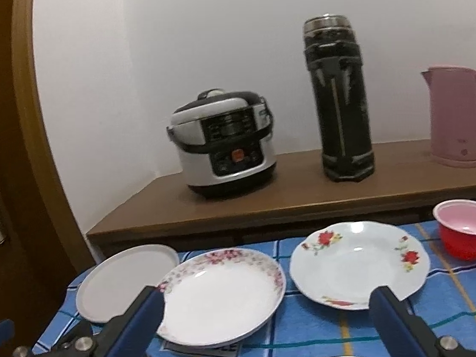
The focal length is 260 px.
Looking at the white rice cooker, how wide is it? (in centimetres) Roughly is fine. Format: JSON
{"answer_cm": 20}
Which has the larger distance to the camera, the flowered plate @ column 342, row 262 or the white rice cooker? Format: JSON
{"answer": "white rice cooker"}
